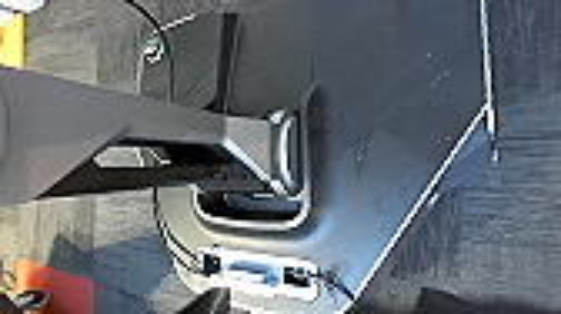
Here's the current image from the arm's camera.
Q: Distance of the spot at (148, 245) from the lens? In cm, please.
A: Roughly 102.4 centimeters.
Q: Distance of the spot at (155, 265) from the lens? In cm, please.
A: Roughly 100.8 centimeters.
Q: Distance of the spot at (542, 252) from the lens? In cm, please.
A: Roughly 54.8 centimeters.
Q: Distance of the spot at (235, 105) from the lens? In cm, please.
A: Roughly 56.4 centimeters.
